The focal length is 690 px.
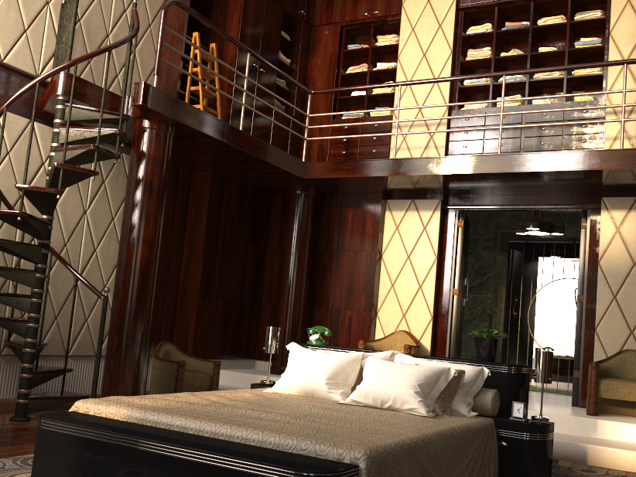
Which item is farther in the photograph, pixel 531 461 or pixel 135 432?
pixel 531 461

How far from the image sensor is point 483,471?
3431mm

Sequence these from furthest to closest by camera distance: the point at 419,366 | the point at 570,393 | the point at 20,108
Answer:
the point at 570,393, the point at 20,108, the point at 419,366

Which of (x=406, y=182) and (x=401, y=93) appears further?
(x=401, y=93)

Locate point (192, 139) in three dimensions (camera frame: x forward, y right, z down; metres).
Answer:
(5.63, -1.02, -0.80)

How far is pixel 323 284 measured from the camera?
715cm

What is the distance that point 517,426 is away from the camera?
12.0 feet

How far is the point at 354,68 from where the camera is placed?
7.69 meters

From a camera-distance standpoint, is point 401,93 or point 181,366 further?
point 401,93

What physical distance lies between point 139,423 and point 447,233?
14.8 feet

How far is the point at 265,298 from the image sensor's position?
24.5ft

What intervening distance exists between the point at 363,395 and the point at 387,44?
4928mm

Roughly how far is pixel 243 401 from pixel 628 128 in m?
4.46

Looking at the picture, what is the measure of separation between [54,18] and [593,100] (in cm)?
466

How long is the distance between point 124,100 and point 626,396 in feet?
14.3

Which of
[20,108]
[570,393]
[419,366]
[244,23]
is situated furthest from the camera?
[570,393]

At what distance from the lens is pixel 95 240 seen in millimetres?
5828

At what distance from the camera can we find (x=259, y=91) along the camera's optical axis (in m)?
7.09

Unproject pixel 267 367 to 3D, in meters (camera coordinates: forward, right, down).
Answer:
(7.35, -0.54, 1.39)

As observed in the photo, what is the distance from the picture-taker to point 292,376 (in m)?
3.85

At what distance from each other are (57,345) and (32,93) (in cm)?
197

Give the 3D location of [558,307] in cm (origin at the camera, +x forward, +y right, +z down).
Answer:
(786, 280, 80)

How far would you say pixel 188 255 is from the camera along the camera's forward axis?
673 cm
